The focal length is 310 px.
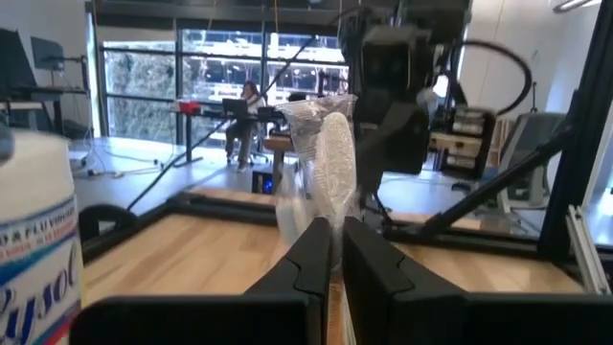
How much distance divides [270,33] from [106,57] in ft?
8.145

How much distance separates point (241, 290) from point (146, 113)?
491.2 centimetres

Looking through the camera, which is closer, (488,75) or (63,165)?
(63,165)

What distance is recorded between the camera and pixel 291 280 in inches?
2.48

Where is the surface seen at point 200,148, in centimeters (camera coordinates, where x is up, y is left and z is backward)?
(38.5, 151.7, -435.8)

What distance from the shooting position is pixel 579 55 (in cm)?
337.7

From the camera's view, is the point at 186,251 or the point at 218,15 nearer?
the point at 186,251

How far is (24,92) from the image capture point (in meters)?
3.256

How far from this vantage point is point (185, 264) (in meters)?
0.448

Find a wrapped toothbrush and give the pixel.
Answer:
(324, 177)

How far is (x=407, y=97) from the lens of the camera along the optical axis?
26.6 centimetres

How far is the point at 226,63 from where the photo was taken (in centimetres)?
432.2

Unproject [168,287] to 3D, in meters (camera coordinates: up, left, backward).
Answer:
(-0.142, 0.179, -0.392)

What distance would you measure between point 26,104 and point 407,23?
4.128 m

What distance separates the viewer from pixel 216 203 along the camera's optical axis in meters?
0.657

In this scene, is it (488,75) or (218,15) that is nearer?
(488,75)

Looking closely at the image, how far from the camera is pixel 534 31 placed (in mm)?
3450

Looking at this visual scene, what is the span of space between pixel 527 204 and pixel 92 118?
5.161m
